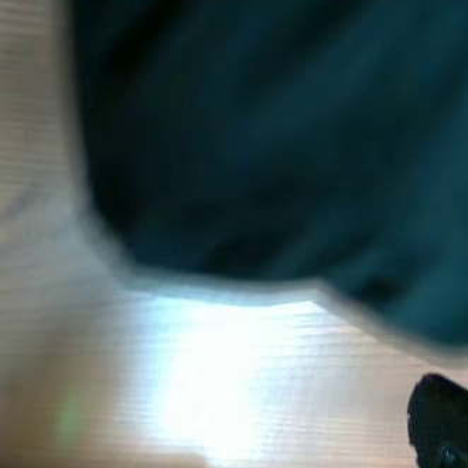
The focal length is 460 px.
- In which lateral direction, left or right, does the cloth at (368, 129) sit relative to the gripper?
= right
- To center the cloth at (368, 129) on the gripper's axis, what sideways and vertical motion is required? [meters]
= 0.058 right, 0.032 up
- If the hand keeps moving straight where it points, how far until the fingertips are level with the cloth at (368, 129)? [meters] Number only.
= 0.091
